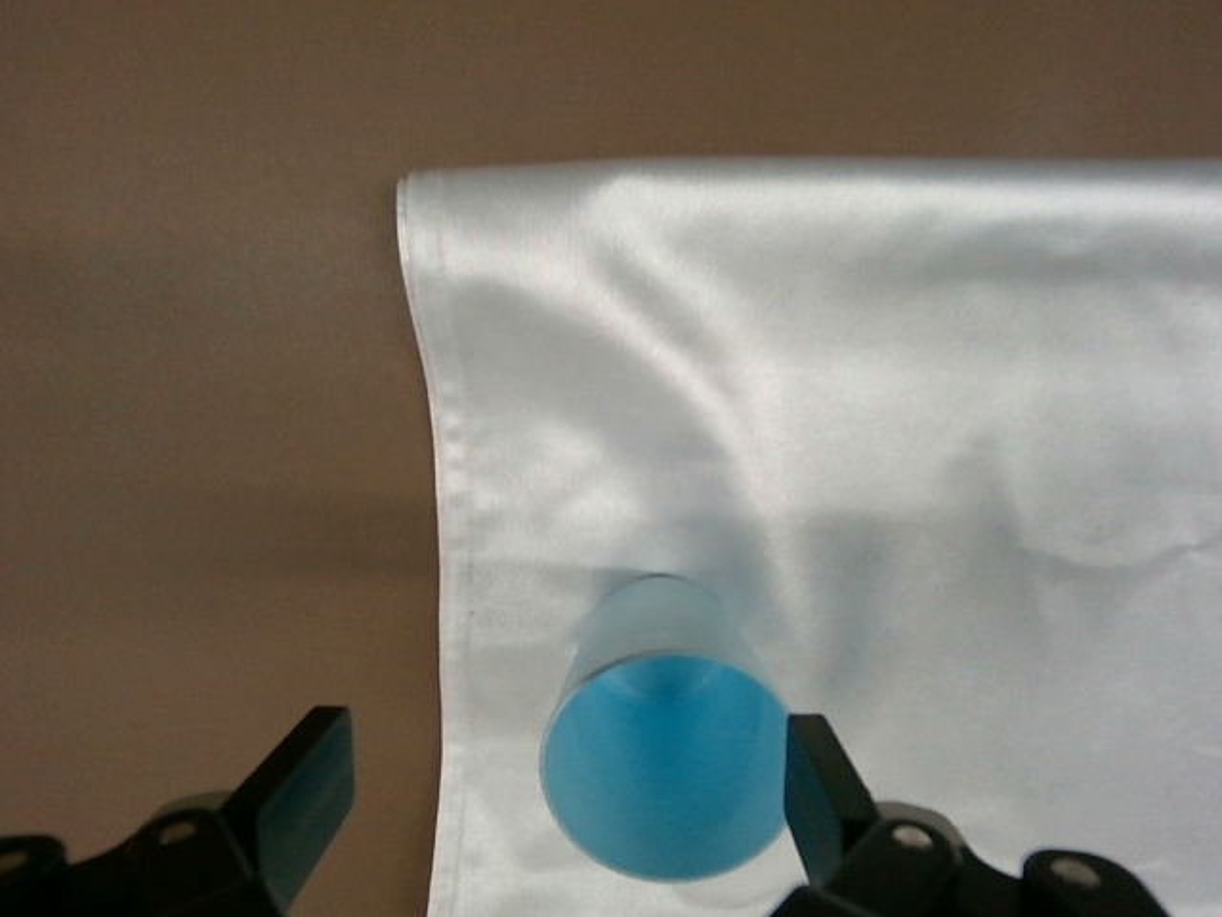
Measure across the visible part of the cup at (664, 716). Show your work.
Actual size: about 10.0 cm
Edge pixels: (664, 577), (664, 881)
Apparent size = 881 - 577 = 304 px
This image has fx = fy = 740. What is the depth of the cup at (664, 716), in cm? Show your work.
Depth = focal length * actual size / apparent size = 740 * 10.0 / 304 = 24.3 cm
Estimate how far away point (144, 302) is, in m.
0.274
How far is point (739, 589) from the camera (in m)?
0.286
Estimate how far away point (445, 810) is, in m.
0.309
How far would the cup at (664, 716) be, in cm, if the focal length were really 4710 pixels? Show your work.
Depth = focal length * actual size / apparent size = 4710 * 10.0 / 304 = 154.9 cm
